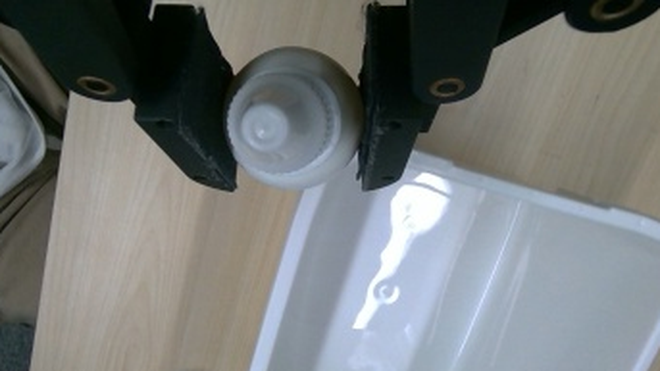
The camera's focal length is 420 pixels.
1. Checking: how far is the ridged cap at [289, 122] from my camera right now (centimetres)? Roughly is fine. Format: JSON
{"value_cm": 8}
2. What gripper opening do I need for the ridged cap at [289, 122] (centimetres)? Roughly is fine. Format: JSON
{"value_cm": 3}
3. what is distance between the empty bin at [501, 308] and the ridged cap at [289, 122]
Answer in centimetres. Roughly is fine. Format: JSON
{"value_cm": 29}
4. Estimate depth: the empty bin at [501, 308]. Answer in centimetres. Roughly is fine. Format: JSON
{"value_cm": 32}
